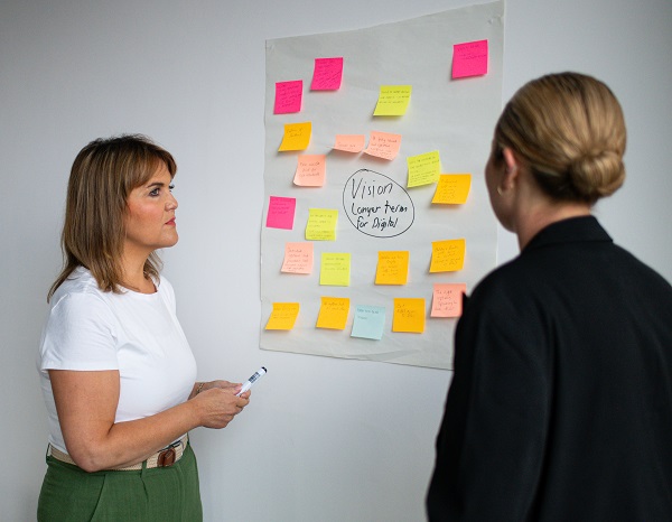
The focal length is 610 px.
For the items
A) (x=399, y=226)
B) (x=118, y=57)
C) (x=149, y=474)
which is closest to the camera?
(x=149, y=474)

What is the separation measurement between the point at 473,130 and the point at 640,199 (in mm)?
445

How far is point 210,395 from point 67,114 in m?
1.36

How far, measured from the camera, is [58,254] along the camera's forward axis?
2.29 m

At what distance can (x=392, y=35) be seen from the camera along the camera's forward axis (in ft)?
5.62

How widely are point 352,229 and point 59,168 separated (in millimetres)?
1199

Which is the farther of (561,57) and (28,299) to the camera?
(28,299)

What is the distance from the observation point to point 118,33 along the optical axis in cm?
216

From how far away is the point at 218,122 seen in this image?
2002mm

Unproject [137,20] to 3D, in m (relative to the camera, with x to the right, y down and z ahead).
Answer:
(-0.69, -0.84, 2.13)

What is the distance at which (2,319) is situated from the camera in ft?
7.79

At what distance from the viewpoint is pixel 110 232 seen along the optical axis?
1441mm

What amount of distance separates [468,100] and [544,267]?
94 centimetres

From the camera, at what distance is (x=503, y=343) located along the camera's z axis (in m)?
0.75

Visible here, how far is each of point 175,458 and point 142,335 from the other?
1.04 feet

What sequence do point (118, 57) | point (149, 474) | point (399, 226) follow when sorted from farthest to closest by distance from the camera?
point (118, 57), point (399, 226), point (149, 474)

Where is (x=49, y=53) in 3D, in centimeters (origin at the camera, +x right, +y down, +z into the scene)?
(-107, -78, 229)

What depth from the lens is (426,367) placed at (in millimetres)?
1693

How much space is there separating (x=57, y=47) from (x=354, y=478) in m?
1.86

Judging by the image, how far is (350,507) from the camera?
5.93 feet

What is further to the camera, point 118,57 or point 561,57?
point 118,57

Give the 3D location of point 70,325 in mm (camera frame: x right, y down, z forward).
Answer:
(-569, 138, 1305)

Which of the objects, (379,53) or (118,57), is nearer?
(379,53)
